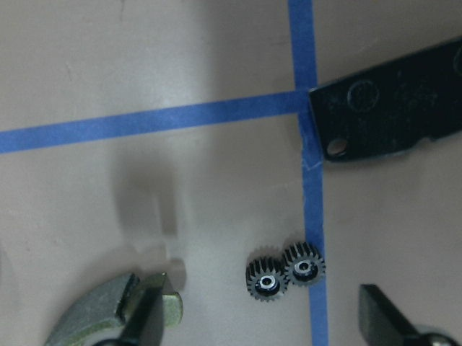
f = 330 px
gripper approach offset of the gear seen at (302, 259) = 0.4 inches
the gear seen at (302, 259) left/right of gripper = right
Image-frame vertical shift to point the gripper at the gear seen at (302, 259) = up
